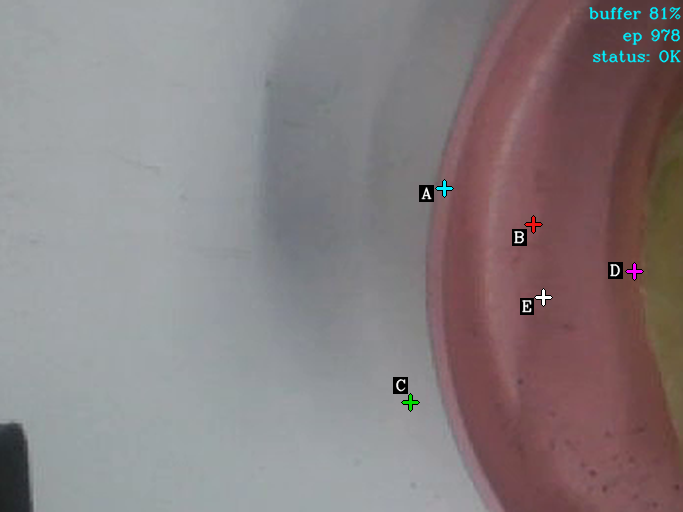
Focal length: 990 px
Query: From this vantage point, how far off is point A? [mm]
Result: It's roughly 205 millimetres from the lens.
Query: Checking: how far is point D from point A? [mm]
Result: About 49 millimetres.
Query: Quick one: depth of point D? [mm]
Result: 218 millimetres.
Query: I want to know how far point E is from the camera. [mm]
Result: 219 millimetres, roughly.
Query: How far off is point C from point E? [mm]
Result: 40 millimetres or so.
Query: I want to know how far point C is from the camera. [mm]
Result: Approximately 230 millimetres.
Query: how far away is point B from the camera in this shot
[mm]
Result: 216 millimetres from the camera.
